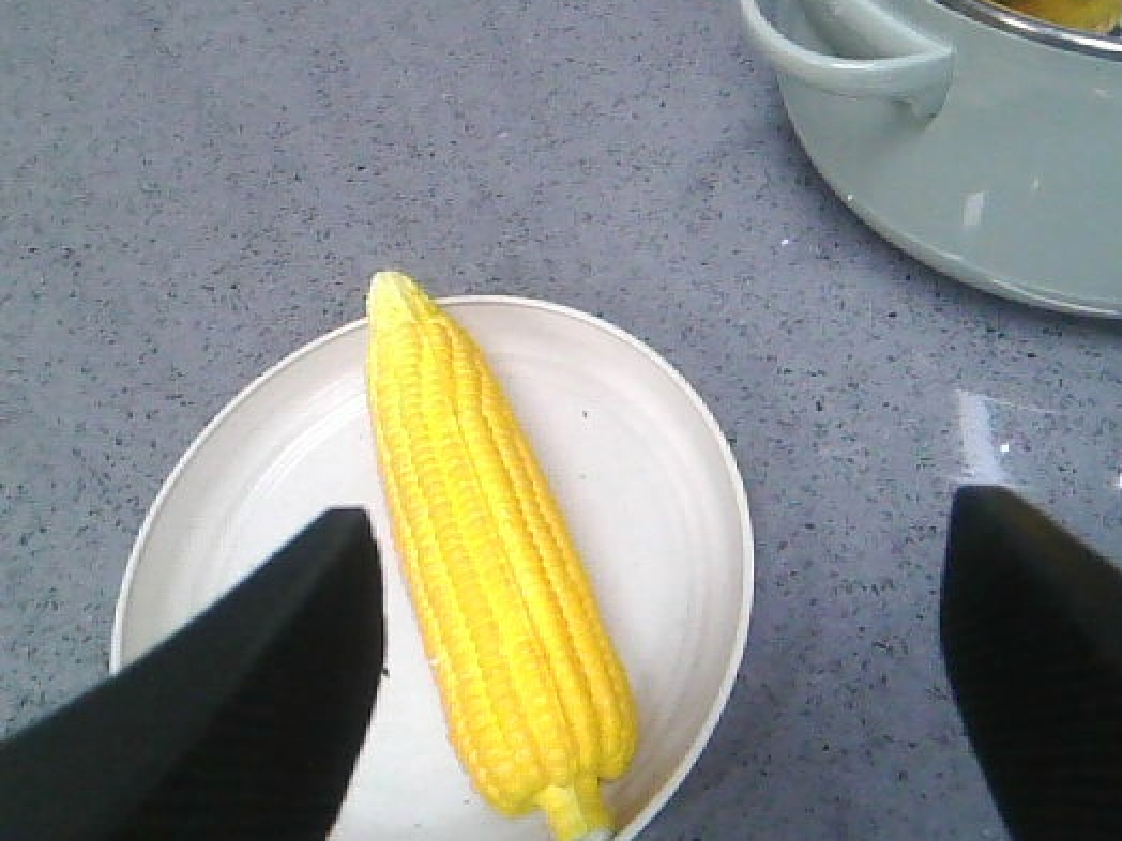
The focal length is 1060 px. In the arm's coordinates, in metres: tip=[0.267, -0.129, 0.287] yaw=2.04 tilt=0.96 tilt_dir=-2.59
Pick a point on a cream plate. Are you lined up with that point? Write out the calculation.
Cream plate: at (634, 452)
Going straight down, the gripper lands at: (733, 816)
Error right in the picture: about -0.029 m
Error up in the picture: about 0.110 m
Picture right, in the arm's axes = (cos(yaw), sin(yaw)) = (cos(2.04), sin(2.04)) = (-0.452, 0.892)
Picture up, in the arm's axes = (-sin(yaw), cos(yaw)) = (-0.892, -0.452)
Move = error right * picture right + error up * picture up = -0.029 * (-0.452, 0.892) + 0.110 * (-0.892, -0.452) = (-0.085, -0.076) m
New position = tip + move = (0.267, -0.129) + (-0.085, -0.076) = (0.182, -0.205) m
Distance to move = sqrt((-0.085)^2 + (-0.076)^2) = 0.114 m
Lined up (within 0.02 m)? 0.114 >= 0.02, so no
